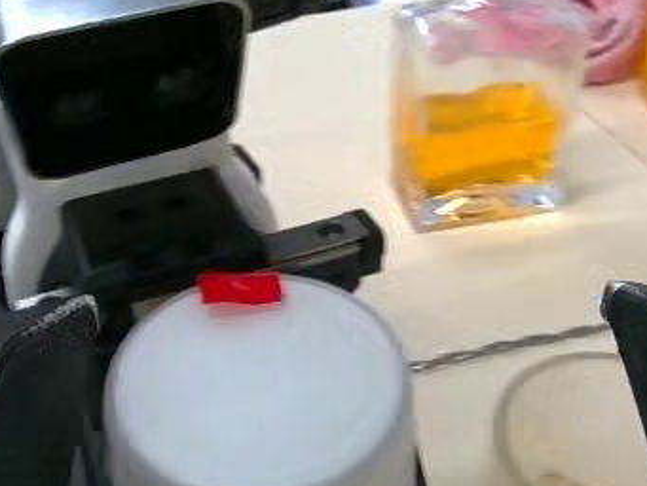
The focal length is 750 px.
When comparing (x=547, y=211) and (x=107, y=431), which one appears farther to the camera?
(x=547, y=211)

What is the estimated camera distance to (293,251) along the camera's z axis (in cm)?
14.4

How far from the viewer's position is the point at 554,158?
0.428 m

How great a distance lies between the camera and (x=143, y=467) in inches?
3.22

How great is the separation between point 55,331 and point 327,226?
0.073m

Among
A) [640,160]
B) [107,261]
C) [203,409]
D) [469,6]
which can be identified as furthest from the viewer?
[640,160]

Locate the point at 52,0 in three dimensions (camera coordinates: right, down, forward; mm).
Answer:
(-40, -36, 108)

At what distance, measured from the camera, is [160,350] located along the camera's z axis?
9.4cm

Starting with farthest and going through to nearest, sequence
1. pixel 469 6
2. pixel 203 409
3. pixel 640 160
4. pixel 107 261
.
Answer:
pixel 640 160 → pixel 469 6 → pixel 107 261 → pixel 203 409

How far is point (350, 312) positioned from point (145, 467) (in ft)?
0.109

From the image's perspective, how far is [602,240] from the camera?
427mm

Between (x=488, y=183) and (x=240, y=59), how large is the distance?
1.038ft

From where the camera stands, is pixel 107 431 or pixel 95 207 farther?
pixel 95 207

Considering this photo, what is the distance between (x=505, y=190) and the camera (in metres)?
0.434

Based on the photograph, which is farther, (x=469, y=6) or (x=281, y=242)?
(x=469, y=6)

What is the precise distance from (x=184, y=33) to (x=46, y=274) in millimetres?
65

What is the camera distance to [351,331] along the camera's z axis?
9.7 cm

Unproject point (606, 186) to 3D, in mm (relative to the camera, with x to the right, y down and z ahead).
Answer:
(173, -34, 469)

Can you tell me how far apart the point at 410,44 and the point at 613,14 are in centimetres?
23.8

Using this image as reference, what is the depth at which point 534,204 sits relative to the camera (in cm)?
44.4

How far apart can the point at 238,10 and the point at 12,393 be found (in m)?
0.072

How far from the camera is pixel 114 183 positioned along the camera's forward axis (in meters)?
0.148

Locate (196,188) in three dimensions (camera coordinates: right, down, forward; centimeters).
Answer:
(-2.6, -1.1, 15.1)
